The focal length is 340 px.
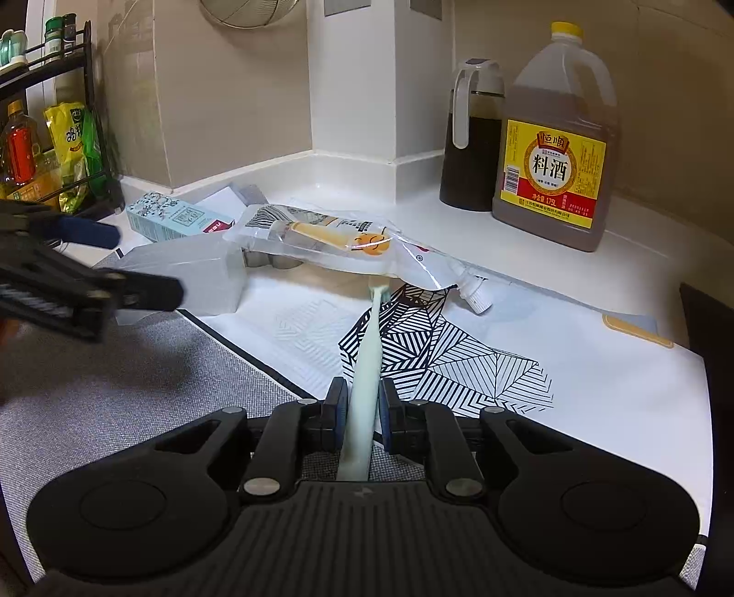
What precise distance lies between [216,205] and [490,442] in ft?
1.241

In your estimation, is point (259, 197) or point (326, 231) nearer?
point (326, 231)

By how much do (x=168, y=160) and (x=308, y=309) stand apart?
0.885 ft

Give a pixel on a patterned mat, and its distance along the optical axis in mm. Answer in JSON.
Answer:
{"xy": [459, 362], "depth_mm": 178}

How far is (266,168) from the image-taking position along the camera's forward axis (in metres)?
0.415

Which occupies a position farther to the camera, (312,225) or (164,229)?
(164,229)

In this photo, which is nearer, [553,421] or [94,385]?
[553,421]

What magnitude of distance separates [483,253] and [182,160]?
347mm

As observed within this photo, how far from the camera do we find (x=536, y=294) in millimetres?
219

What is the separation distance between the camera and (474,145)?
0.358 meters

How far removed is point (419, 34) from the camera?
0.332 m

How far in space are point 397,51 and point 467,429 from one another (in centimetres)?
40.8

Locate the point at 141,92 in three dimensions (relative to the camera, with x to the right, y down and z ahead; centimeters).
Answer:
(-27.9, -26.7, 29.9)

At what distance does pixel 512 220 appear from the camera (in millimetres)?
368

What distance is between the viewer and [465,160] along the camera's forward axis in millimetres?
377

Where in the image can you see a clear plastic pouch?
[339, 238]

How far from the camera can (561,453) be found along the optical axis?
0.061 m

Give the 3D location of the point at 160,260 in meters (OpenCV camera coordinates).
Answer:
(-0.145, -0.033, 0.213)

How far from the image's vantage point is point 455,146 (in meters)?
0.374

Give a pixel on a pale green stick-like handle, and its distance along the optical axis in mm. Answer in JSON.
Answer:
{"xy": [367, 367], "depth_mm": 144}
